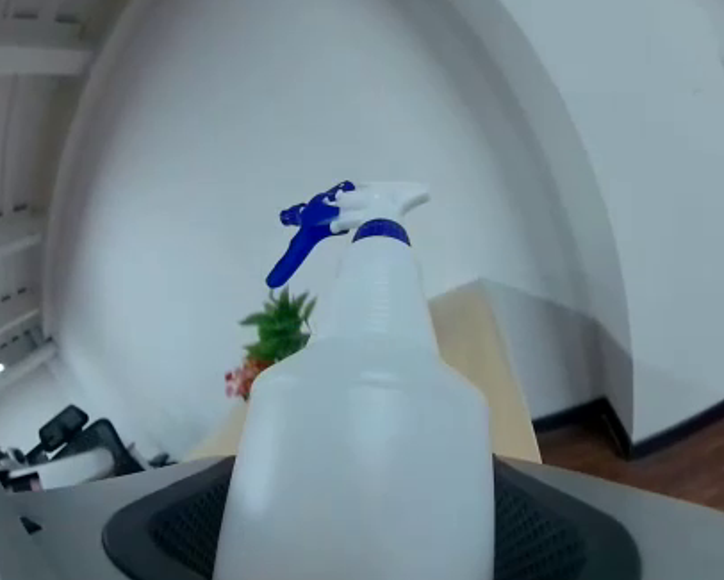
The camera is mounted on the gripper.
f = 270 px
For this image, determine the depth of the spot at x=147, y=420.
about 182 centimeters
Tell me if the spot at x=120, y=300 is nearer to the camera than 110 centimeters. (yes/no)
no
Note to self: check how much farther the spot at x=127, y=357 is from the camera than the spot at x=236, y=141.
about 86 centimeters
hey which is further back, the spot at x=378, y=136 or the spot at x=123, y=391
the spot at x=123, y=391
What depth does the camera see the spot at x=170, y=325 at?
about 148 centimeters
